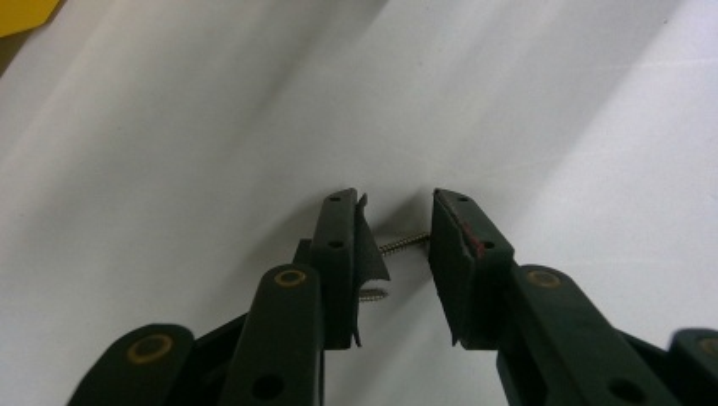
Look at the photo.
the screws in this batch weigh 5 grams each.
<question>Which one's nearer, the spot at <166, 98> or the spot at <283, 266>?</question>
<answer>The spot at <283, 266>.</answer>
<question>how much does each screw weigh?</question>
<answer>each screw weighs 5 grams.</answer>
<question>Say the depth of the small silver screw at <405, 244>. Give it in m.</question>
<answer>0.110m.</answer>
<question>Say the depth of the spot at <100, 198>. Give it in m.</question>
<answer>0.109m.</answer>
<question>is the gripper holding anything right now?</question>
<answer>no, the jaws are open</answer>
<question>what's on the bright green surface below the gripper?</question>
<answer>the surface is white, not green, and there are screws on it</answer>
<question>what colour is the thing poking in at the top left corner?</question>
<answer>yellow</answer>
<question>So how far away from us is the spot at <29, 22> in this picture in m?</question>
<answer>0.100m.</answer>
